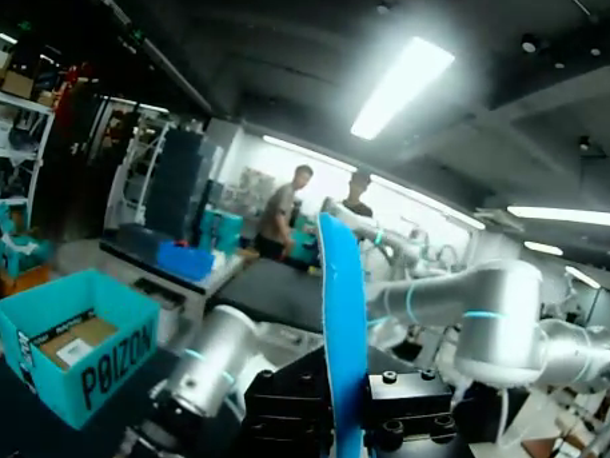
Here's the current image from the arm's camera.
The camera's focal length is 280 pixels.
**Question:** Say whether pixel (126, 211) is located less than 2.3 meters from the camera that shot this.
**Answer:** Nope

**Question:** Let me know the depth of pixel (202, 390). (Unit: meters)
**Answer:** 0.369 meters

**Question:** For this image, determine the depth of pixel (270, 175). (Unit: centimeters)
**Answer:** 528.7 centimeters

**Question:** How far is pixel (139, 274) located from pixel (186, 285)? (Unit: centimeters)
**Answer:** 29.1 centimeters

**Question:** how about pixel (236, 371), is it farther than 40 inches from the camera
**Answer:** Nope

